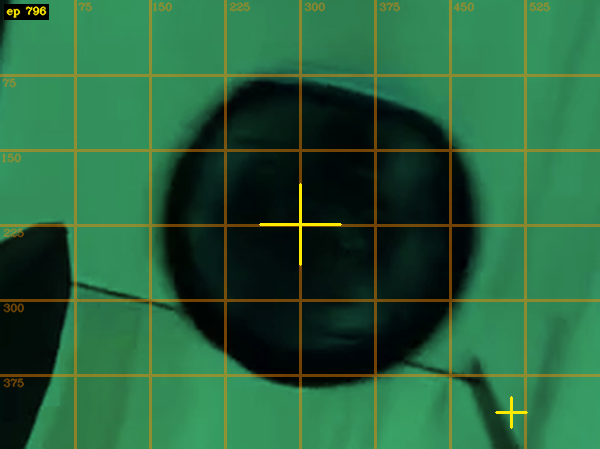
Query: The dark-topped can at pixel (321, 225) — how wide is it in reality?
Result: 2.0in
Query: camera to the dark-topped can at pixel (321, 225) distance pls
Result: 5.0in
